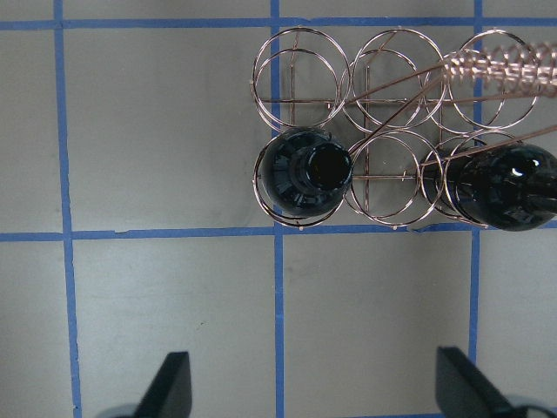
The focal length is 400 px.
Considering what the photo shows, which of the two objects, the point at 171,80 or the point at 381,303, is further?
the point at 381,303

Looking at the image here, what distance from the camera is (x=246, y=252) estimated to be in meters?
0.476

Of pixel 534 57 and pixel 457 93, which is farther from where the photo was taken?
pixel 457 93

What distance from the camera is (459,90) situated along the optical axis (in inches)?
18.57

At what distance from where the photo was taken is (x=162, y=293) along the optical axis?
1.560 ft

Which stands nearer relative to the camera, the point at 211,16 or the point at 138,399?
the point at 211,16

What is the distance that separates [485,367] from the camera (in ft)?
1.633

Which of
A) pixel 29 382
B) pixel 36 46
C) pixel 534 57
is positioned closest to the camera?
pixel 534 57

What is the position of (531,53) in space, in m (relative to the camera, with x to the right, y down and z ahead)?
(0.090, -0.056, 0.145)

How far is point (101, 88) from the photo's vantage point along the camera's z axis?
45.5 cm

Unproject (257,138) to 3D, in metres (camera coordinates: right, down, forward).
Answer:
(-0.031, -0.078, 0.466)

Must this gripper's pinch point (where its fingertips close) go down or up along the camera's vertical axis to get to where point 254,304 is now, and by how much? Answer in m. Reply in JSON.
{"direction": "down", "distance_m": 0.057}

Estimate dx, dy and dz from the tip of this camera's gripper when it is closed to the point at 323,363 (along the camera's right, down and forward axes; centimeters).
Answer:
(3.8, 13.1, 33.0)

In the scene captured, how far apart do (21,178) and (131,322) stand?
209 millimetres

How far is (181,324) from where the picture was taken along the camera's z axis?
479mm

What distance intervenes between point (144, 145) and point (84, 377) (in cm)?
28.6

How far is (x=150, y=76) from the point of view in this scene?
1.495 feet

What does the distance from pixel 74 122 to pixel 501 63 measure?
443 millimetres

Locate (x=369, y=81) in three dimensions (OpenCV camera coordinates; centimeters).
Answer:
(9.9, -14.5, 46.6)

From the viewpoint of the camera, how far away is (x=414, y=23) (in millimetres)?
464

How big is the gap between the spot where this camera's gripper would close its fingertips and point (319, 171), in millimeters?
98

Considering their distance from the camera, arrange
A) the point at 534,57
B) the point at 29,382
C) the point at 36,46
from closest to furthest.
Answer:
the point at 534,57 → the point at 36,46 → the point at 29,382

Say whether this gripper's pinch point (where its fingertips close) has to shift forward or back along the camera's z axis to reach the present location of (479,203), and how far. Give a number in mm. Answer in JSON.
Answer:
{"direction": "forward", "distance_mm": 169}

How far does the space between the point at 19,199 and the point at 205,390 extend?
313 millimetres

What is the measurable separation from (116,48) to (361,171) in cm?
31.3

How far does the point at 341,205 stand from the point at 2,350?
43.7 centimetres

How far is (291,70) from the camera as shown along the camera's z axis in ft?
1.511
